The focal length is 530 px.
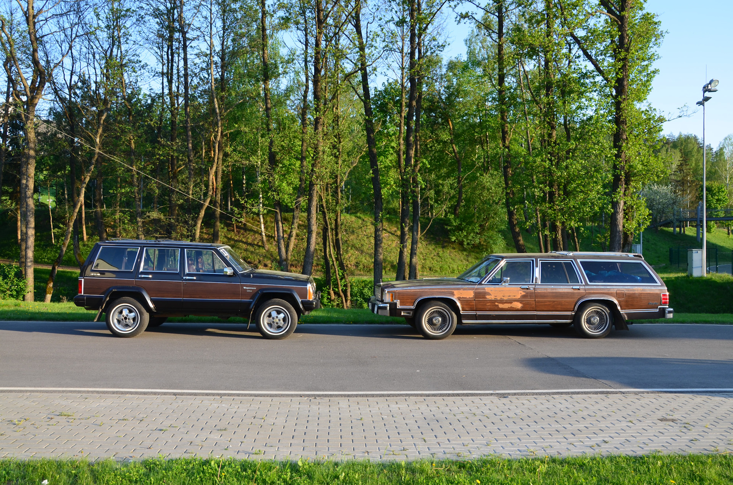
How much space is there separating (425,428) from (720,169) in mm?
90330

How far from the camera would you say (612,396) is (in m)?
6.91

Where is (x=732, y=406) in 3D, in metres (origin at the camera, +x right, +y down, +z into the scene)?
(4.41, 1.99, 6.38)

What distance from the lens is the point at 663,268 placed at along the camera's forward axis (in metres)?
39.2

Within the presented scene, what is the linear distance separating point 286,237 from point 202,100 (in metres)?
13.9

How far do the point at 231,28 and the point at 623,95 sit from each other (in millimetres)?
18679

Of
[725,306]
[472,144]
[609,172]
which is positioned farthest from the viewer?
[472,144]

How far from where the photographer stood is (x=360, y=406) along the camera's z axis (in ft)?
20.9

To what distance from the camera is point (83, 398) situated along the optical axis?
6.56 m

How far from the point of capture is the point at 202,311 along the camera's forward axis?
36.7ft

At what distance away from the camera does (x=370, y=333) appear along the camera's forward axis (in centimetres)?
1198

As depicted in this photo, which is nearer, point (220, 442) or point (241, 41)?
point (220, 442)

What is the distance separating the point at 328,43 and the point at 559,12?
905cm

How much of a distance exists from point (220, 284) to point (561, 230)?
17321 mm

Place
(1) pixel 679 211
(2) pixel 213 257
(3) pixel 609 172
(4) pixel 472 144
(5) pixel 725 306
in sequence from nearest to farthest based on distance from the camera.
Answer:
(2) pixel 213 257 < (3) pixel 609 172 < (5) pixel 725 306 < (4) pixel 472 144 < (1) pixel 679 211

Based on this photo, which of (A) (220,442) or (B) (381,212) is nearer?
(A) (220,442)

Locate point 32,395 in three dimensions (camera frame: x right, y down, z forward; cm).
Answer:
(-424, 194, 670)

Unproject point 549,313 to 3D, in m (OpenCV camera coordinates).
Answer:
(4.01, 1.55, 11.56)

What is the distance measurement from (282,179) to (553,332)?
15196 millimetres

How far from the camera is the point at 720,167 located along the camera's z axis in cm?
7906

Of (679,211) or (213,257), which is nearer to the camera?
(213,257)

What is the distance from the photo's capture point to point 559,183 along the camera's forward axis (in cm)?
2053

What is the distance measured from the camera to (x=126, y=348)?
386 inches
